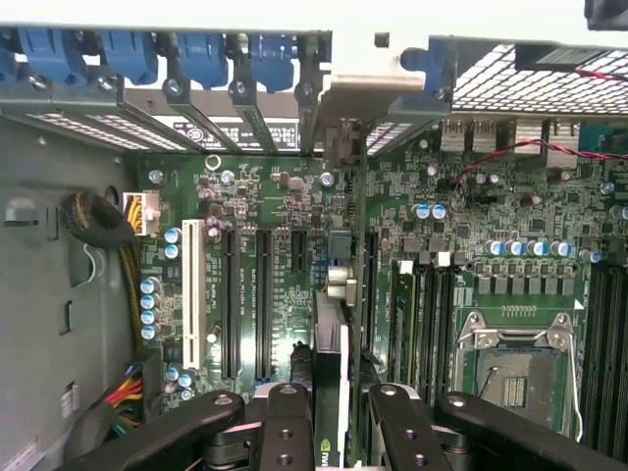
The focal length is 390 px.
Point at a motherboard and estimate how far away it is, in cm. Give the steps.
Location: (481, 254)
Edges: (142, 261), (591, 293)
Size in the image = sqrt((591 - 142)**2 + (293 - 261)**2) = 450 px
Physical size ~ 27.4 cm
Distance = focal length * physical size / size in the image = 390 * 27.4 / 450 = 23.7 cm
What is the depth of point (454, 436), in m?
0.092
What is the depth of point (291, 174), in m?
0.227
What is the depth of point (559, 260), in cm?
23.4
